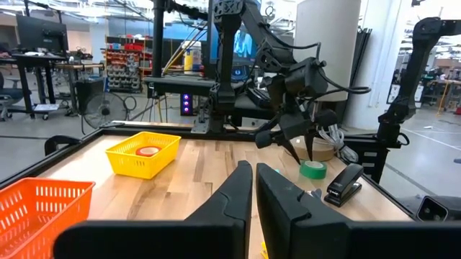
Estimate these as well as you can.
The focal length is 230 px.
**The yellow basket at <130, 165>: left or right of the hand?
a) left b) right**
a

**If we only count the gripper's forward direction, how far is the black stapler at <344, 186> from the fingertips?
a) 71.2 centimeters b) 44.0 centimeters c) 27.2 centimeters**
c

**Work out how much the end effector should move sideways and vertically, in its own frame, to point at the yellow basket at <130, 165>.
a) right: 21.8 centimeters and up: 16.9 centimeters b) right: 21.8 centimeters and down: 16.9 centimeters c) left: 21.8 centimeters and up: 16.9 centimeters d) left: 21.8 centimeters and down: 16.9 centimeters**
d

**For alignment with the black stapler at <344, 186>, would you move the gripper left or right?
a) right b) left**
a

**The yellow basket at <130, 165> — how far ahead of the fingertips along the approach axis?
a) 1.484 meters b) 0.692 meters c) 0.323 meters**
c

